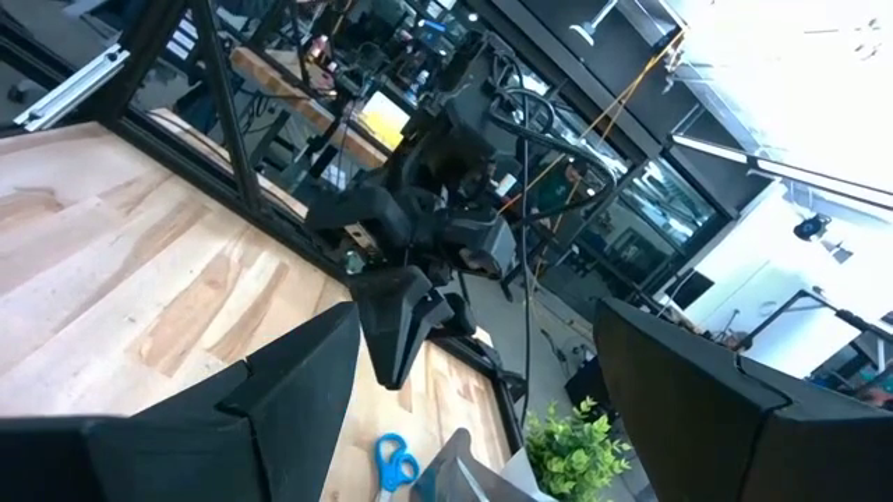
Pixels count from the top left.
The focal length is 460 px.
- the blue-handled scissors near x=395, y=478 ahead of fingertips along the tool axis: 10.1 in.
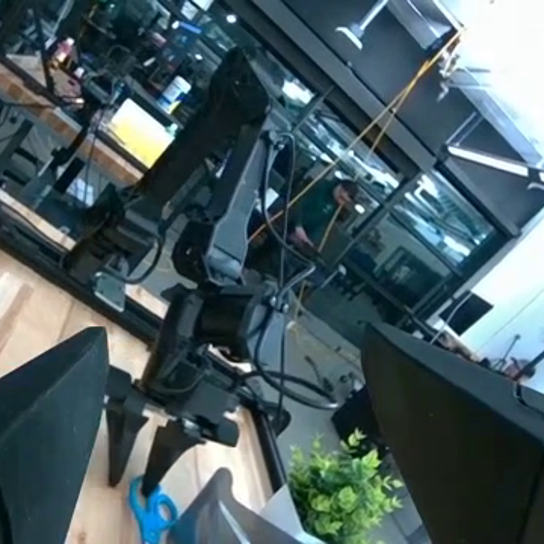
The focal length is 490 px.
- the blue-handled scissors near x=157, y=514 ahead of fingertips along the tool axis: 10.5 in.
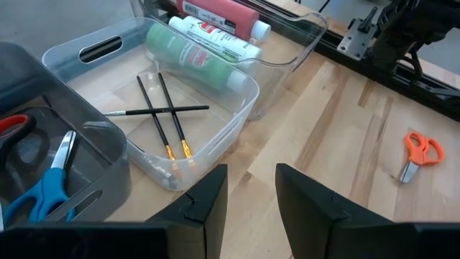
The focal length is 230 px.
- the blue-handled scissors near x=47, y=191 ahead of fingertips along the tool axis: 3.2 in.
